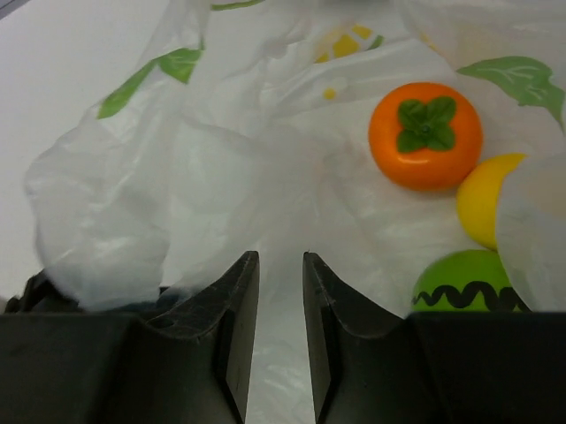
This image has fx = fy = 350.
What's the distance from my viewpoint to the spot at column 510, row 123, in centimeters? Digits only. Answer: 27.3
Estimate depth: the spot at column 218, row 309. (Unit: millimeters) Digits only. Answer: 84
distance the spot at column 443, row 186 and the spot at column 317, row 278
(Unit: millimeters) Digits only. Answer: 188
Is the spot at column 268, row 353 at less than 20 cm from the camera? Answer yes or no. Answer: no
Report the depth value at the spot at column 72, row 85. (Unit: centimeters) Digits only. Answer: 44.6
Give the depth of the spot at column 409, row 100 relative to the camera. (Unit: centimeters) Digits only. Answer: 25.7
